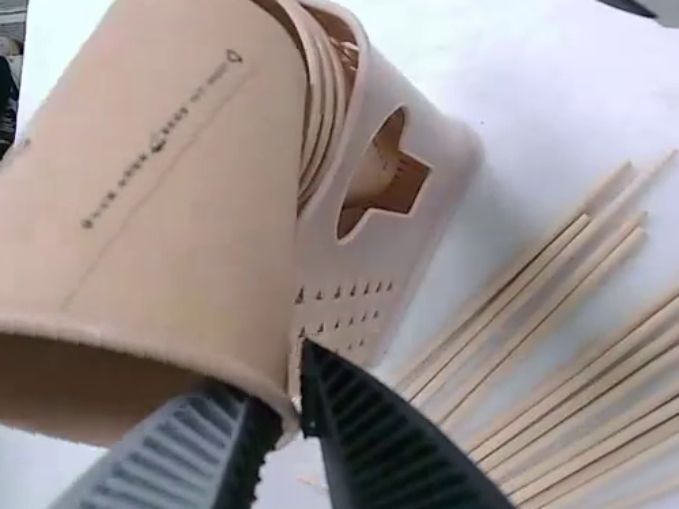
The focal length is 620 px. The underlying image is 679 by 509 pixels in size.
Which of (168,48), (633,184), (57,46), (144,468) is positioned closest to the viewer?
(144,468)

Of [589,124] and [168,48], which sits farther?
[589,124]

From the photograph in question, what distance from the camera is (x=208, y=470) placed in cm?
8.8

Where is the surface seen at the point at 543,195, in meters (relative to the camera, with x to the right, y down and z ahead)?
(0.091, -0.027, 0.283)

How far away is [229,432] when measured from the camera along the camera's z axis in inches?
3.75

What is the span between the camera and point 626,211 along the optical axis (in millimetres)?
272

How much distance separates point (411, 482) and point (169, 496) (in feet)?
0.11

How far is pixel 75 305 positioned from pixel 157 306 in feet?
0.04

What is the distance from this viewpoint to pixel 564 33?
0.28 metres

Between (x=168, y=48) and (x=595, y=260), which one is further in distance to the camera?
(x=595, y=260)

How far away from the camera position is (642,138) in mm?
268

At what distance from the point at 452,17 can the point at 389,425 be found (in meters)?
0.24

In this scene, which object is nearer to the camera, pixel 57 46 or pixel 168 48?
pixel 168 48

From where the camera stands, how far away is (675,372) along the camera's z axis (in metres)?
0.27

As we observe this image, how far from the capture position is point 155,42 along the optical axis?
0.401 feet

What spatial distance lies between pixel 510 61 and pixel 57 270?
24.4 cm

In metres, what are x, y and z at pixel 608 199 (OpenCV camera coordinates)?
(0.116, -0.024, 0.274)

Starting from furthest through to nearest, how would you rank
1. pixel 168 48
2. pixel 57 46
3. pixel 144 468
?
pixel 57 46
pixel 168 48
pixel 144 468

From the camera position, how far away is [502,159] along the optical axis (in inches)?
11.34

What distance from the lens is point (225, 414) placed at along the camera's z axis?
0.10 metres

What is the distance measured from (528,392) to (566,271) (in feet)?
0.19

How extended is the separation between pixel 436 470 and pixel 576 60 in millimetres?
235

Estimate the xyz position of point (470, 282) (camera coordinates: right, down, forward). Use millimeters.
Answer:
(62, 13, 298)
